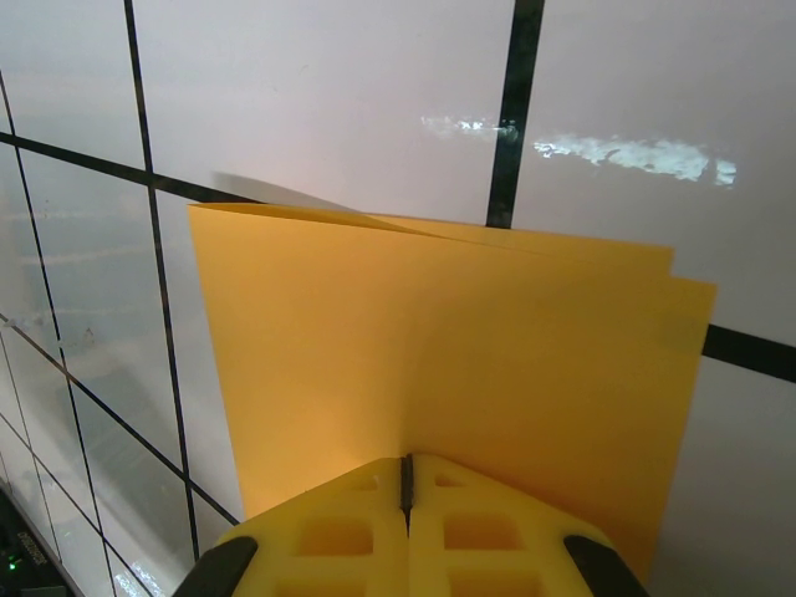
The lateral move that lines the hand up with the black grid at (766, 357) is 0.039m right.
In gripper coordinates, the offset from the fingertips to the thin orange-yellow paper sheet at (386, 336) is 0.004m left, 0.028m up and 0.008m forward.
